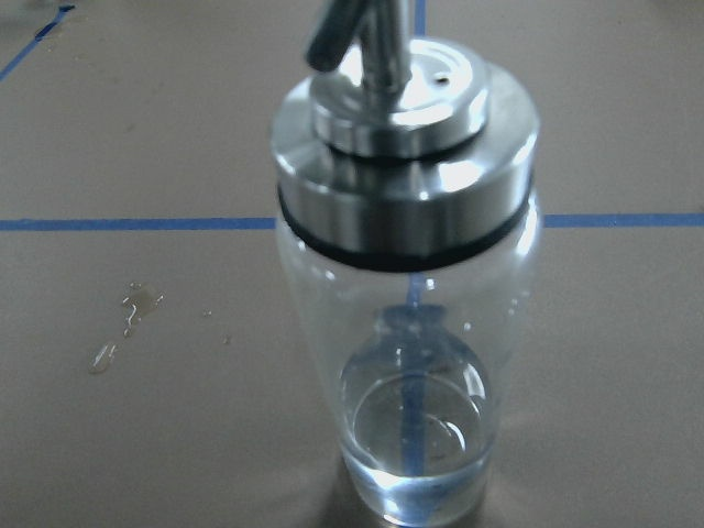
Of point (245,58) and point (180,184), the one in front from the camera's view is point (180,184).
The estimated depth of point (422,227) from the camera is 10 cm.
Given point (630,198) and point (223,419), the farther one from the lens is point (630,198).
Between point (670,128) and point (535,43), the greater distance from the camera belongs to point (535,43).
